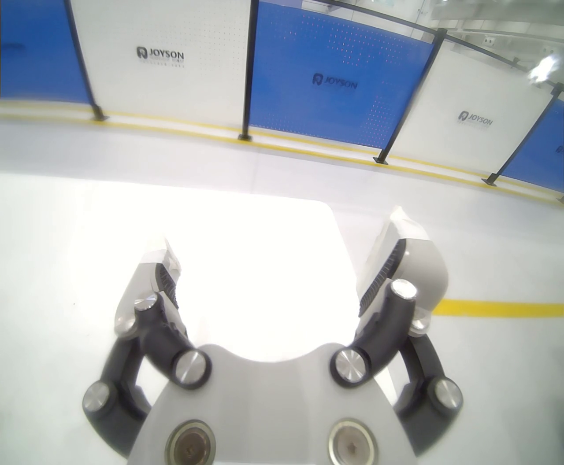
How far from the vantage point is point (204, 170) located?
166.8 cm

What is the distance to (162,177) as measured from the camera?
154.1 centimetres

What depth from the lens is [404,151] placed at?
221.9 centimetres

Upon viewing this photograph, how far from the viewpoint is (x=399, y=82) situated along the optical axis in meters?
1.769

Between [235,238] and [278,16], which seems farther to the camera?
[278,16]

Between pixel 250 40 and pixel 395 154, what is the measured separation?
175.7 centimetres

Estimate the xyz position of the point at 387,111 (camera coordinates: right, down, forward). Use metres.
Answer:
(1.028, -1.027, 1.931)

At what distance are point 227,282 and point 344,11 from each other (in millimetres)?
2095

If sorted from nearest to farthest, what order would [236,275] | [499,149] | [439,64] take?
[236,275], [439,64], [499,149]

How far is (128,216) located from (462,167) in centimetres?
312.2

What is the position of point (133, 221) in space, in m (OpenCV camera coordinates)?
(-0.247, 0.000, 0.361)

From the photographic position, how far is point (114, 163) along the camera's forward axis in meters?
1.580

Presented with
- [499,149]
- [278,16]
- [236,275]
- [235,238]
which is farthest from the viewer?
[499,149]

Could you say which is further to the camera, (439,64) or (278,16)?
(439,64)

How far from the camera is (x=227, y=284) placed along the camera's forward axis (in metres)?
0.302

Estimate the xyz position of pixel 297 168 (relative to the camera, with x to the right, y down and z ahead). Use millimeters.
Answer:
(176, -470, 1880)

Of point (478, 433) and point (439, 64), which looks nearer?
point (478, 433)

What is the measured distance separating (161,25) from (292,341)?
2277 mm

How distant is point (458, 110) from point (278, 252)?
100.28 inches

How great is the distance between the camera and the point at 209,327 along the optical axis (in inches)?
10.10

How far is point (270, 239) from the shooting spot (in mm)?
377

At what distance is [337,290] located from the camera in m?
0.320

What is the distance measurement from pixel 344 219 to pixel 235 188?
2.708 feet
